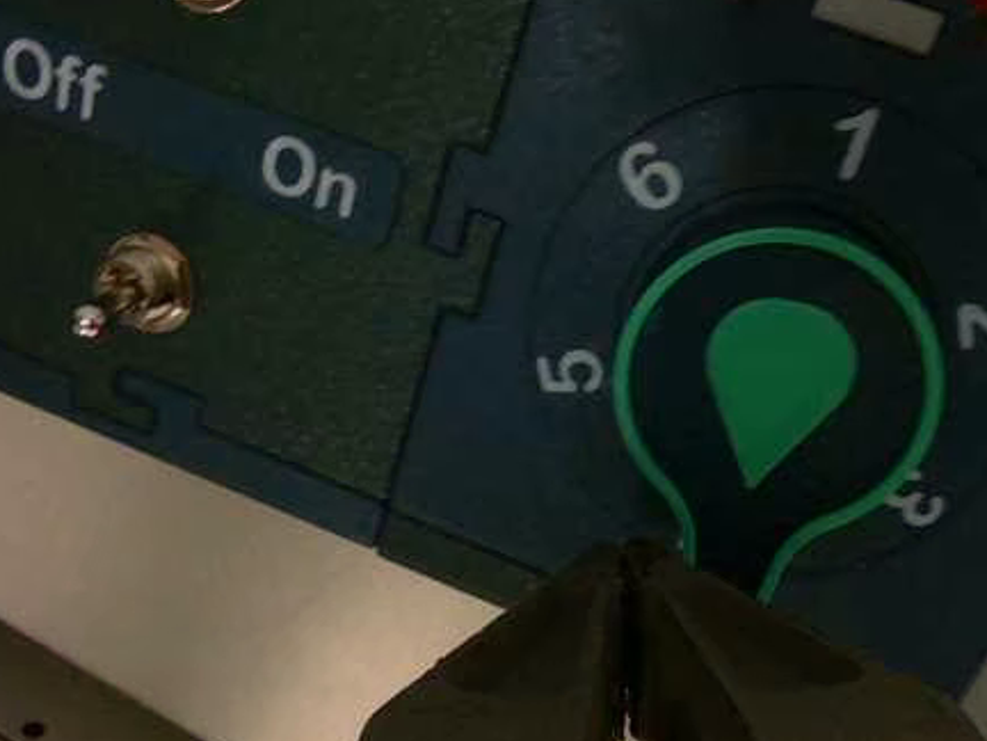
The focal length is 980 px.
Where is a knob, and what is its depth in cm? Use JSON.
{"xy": [780, 392], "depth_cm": 12.3}
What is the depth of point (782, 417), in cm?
12.4
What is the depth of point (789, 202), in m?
0.135
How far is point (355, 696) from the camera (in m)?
0.292
